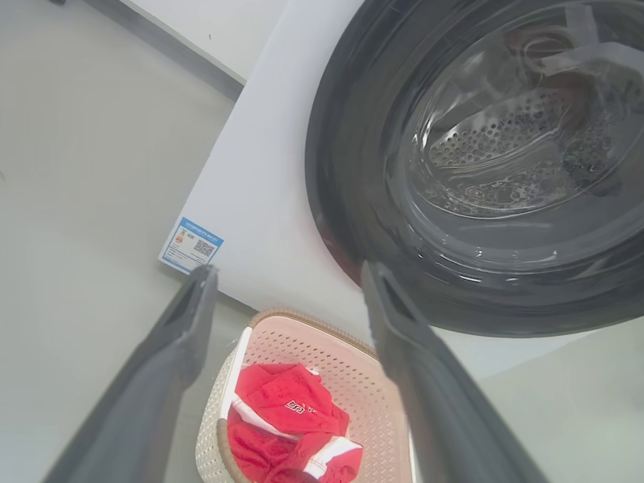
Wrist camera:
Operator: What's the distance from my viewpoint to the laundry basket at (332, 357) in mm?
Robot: 581
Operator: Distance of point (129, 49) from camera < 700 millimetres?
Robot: No
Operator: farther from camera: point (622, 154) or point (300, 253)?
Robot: point (300, 253)
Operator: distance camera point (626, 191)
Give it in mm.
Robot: 422
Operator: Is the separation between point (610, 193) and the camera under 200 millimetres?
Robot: No
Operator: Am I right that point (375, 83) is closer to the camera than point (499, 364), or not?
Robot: Yes
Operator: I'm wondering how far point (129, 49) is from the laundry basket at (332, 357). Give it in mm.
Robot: 1018
